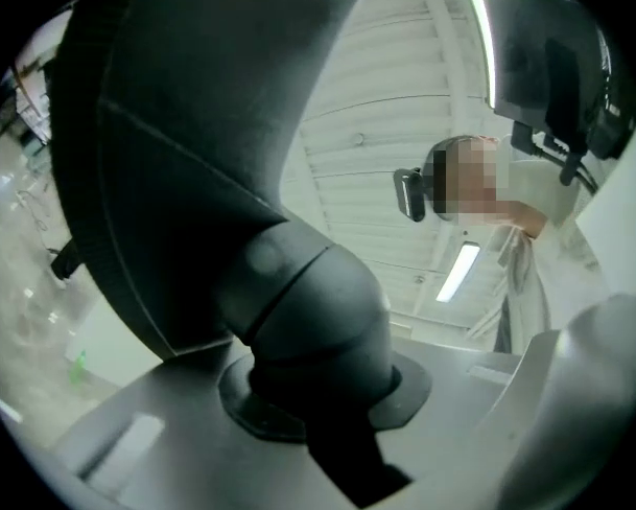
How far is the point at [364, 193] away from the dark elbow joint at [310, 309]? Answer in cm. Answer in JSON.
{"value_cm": 212}
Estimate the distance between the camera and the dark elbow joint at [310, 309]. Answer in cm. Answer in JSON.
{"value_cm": 9}
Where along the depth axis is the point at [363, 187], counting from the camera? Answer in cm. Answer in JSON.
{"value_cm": 189}
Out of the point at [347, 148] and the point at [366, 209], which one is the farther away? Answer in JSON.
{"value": "point at [366, 209]"}
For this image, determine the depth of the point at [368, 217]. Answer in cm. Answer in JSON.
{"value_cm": 217}
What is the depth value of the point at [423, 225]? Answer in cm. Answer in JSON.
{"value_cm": 181}
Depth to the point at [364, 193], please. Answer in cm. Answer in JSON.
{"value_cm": 194}
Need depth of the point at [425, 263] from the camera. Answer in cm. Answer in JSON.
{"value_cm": 218}
